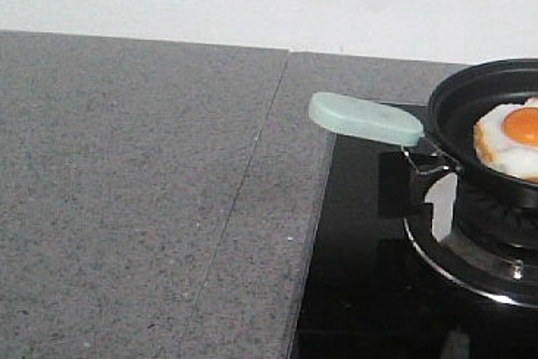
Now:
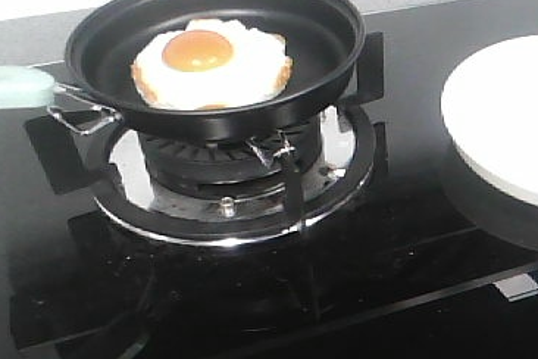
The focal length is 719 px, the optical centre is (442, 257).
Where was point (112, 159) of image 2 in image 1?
[428, 198]
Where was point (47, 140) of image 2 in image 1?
[388, 171]
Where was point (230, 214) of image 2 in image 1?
[517, 275]
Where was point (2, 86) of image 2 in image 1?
[386, 122]
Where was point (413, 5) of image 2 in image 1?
out of view
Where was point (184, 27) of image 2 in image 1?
[524, 101]
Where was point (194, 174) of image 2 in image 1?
[497, 232]
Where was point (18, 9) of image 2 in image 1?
[373, 51]
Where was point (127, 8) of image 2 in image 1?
[481, 75]
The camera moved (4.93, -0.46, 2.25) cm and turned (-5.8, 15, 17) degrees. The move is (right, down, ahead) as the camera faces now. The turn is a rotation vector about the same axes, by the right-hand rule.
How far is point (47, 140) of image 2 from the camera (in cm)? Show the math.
In image 1: (388, 171)
Lens distortion: small
Corrected for the turn = (388, 171) rotated by (5.8, -15, -17) degrees = (154, 140)
Disparity in x = 154 - 47 = 107 px
Pixels from centre = 154 - 442 = -288 px
Depth = (focal length * move right - pixels from centre * move ahead) / disparity = (719 * 4.93 - (-288) * 2.25) / 107 = (3544.67 - (-648)) / 107 = 4192.67 / 107 = 39.2 cm
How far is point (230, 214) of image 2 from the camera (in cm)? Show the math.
In image 1: (517, 275)
Lens distortion: small
Corrected for the turn = (517, 275) rotated by (5.8, -15, -17) degrees = (321, 208)
Disparity in x = 321 - 230 = 91 px
Pixels from centre = 321 - 442 = -121 px
Depth = (focal length * move right - pixels from centre * move ahead) / disparity = (719 * 4.93 - (-121) * 2.25) / 91 = (3544.67 - (-272.25)) / 91 = 3816.92 / 91 = 41.9 cm
